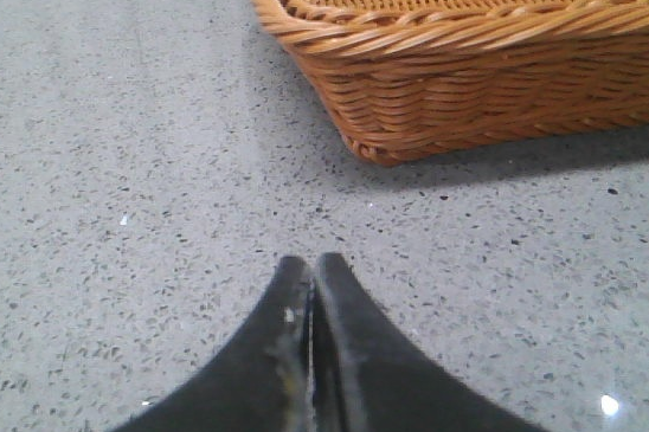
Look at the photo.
Find how much the brown basket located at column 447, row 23 is above or below the end effector axis, per the wrist camera. [m] Use signs: + is up. +0.049
What is the projected distance from the fingertips to the brown basket along the approach direction? [m] 0.071
Is the brown basket to your left, gripper-wise? Return a boolean. False
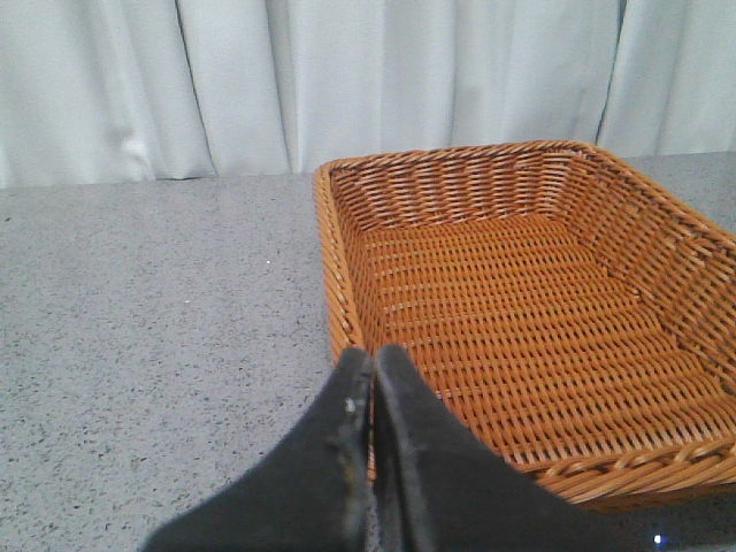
What is the projected distance from the fingertips to the brown basket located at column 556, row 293 along the approach direction? [m] 0.251
Is the brown basket to your left, gripper-wise? Return a boolean. False
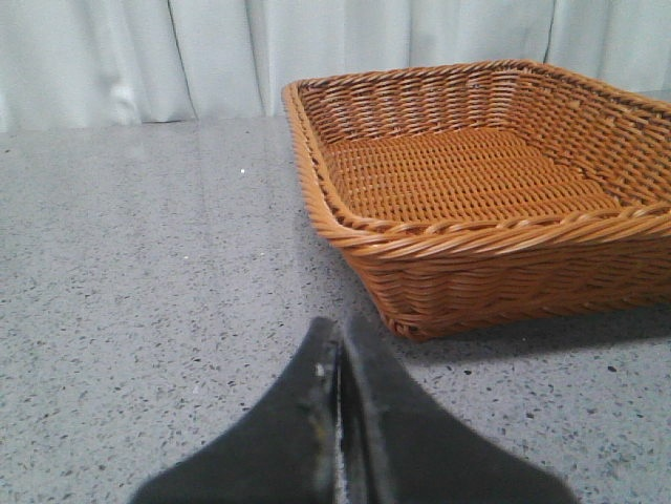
What is the projected distance from the fingertips to the brown basket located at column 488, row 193 along the approach direction? [m] 0.243
Is the brown basket to your left, gripper-wise? Return a boolean. False
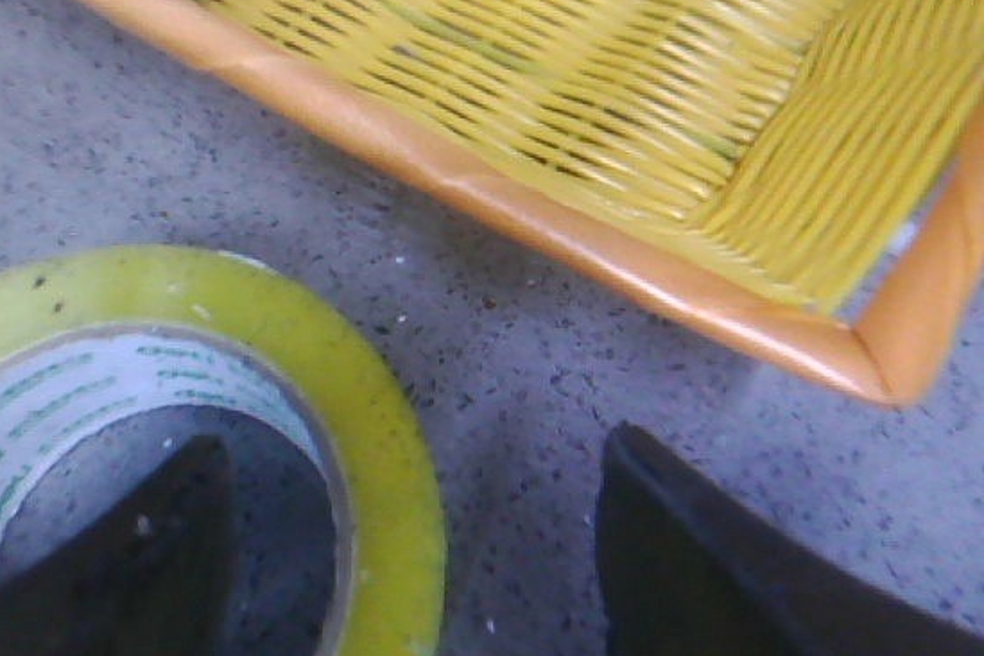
What is the projected distance from the fingertips to the yellow basket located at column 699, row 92 along the approach direction? [m] 0.132
Is the yellow basket to your left, gripper-wise? Return a boolean. False
